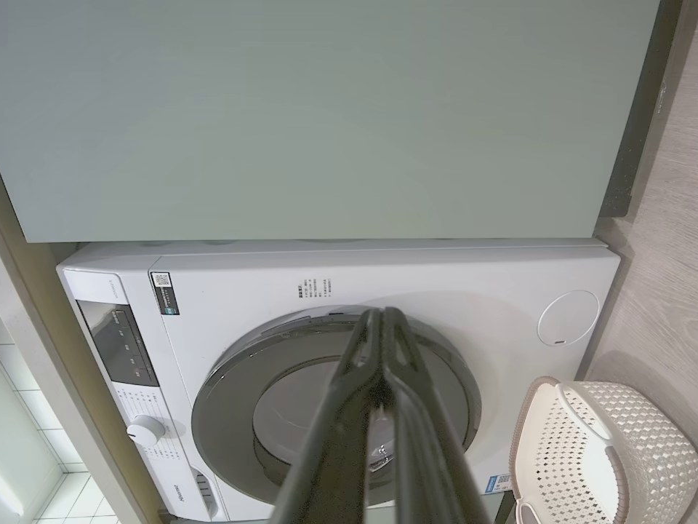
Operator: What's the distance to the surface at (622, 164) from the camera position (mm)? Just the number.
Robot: 518
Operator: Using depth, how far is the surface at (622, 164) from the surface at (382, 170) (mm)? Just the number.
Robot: 378
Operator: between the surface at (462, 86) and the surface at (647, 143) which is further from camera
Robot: surface at (647, 143)
